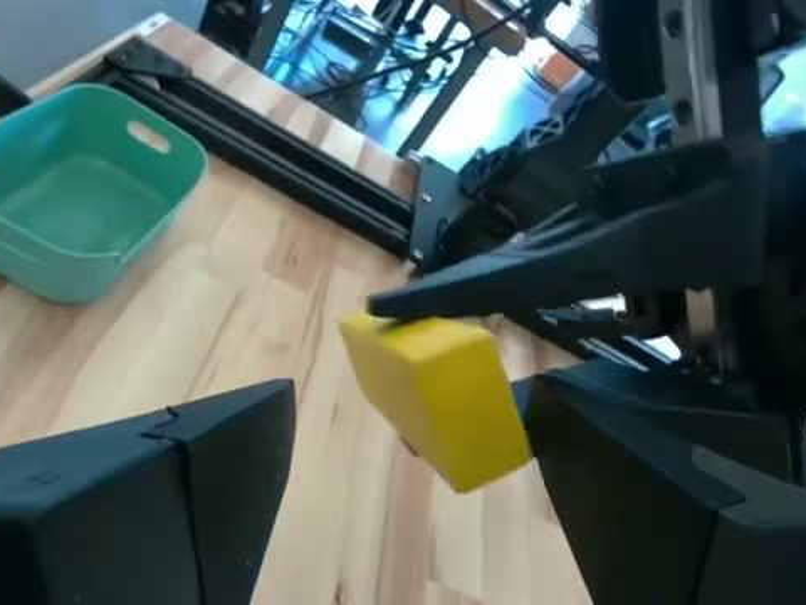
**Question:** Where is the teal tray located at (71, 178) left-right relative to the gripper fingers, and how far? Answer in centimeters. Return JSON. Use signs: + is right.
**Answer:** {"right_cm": -22.1}

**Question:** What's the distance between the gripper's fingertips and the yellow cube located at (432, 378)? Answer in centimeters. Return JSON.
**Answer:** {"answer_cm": 2.2}

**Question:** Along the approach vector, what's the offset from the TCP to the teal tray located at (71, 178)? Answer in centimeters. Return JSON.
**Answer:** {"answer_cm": 30.2}

